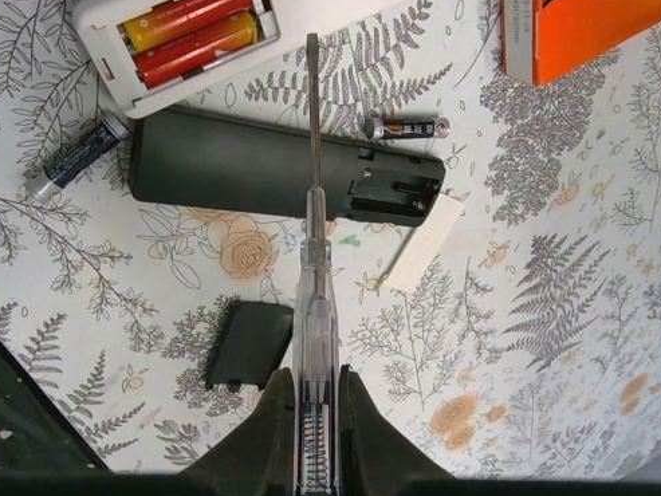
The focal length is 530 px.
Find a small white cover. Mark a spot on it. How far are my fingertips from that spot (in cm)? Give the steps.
Where the fingertips would meet: pixel (321, 382), depth ≈ 14.9 cm
Small white cover: pixel (424, 241), depth ≈ 29.7 cm
Forward = object depth - fingertip depth = 29.7 - 14.9 = 14.8 cm
Right of the fingertips ≈ 5.7 cm
Down from the fingertips ≈ -6.0 cm
Straight-line distance = sqrt(forward^2 + right^2 + down^2) = sqrt(14.8^2 + 5.7^2 + (-6.0)^2) = 17.0 cm
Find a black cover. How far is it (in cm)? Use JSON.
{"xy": [248, 345], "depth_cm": 28.3}
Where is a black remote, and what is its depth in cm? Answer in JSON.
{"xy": [232, 161], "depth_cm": 21.1}
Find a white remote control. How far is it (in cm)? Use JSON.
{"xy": [111, 20], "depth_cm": 16.1}
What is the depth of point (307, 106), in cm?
22.5
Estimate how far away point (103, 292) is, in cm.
23.6
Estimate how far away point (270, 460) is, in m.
0.083
